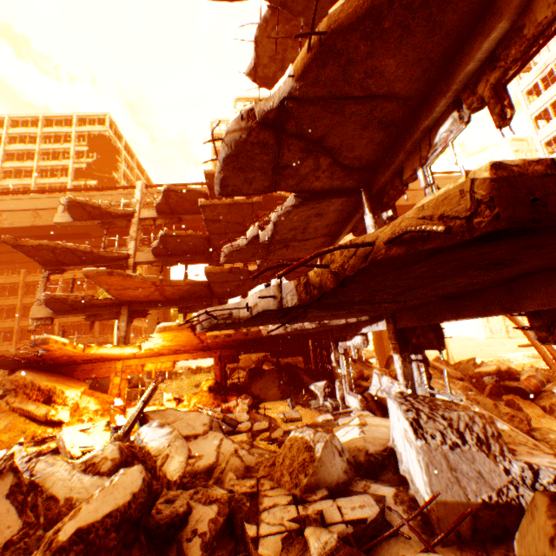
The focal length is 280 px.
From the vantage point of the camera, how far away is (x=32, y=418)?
10914 mm

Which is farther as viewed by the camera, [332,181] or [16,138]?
[16,138]

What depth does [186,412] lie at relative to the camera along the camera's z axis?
7.36 m

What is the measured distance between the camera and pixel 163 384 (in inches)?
894

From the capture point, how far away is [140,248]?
56.7ft

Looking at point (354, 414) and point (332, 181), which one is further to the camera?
point (354, 414)

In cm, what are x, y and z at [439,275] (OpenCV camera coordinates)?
(132, -2, 228)

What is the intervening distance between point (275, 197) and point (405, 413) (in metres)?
15.5

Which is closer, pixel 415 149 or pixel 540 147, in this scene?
pixel 415 149

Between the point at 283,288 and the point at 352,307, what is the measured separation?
120 centimetres

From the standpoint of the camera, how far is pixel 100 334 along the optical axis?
37.8 meters

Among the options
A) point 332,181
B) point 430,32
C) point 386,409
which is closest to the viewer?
point 430,32

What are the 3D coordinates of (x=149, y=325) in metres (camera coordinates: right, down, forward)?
(-12.52, 4.63, 27.17)

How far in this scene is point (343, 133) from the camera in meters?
4.77

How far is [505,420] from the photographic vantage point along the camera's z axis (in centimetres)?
723

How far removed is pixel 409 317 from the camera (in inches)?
203

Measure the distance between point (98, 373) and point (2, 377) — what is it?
12.8 m

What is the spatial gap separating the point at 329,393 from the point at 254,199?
911 centimetres

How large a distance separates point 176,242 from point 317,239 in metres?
9.69

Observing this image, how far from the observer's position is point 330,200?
669 cm

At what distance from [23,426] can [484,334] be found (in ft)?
310

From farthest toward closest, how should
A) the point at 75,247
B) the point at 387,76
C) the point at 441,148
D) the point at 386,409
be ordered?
1. the point at 75,247
2. the point at 386,409
3. the point at 441,148
4. the point at 387,76

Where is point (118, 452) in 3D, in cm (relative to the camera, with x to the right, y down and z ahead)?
(-241, 263, 420)
